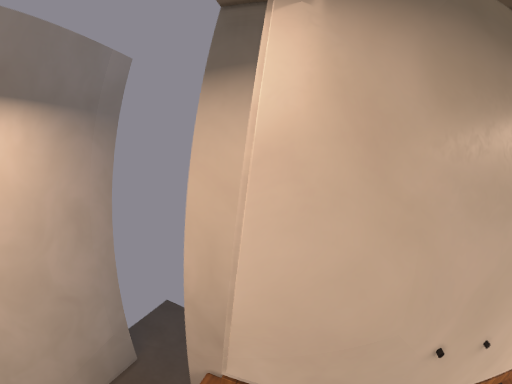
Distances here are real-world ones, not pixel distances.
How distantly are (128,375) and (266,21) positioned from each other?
257.1 cm

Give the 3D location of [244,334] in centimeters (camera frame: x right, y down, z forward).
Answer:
(-2.3, 28.5, 35.6)

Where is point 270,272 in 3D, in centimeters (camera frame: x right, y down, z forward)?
(2.4, 13.2, 32.8)

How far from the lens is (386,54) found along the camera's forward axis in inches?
9.51

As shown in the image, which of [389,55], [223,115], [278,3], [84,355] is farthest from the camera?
[84,355]

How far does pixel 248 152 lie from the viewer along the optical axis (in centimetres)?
33.3

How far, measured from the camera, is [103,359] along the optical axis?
103.9 centimetres

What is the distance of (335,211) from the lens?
0.957 ft

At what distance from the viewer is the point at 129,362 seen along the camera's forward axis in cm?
133.2

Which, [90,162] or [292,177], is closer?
[292,177]

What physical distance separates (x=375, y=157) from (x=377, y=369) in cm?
43.4

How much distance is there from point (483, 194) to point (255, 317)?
18.53 inches

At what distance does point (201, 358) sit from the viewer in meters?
0.833

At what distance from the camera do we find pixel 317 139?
0.952 feet

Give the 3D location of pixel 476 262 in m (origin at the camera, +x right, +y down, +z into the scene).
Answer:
(0.400, 0.128, 0.217)

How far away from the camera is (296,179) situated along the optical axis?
304mm

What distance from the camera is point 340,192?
287mm

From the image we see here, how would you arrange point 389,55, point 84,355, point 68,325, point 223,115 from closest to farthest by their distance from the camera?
point 389,55
point 223,115
point 68,325
point 84,355

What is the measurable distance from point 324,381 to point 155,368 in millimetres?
2073

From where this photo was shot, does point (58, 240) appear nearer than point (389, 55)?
No

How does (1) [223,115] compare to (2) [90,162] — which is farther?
(2) [90,162]

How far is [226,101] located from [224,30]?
0.321 meters

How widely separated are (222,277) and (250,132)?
0.592 meters
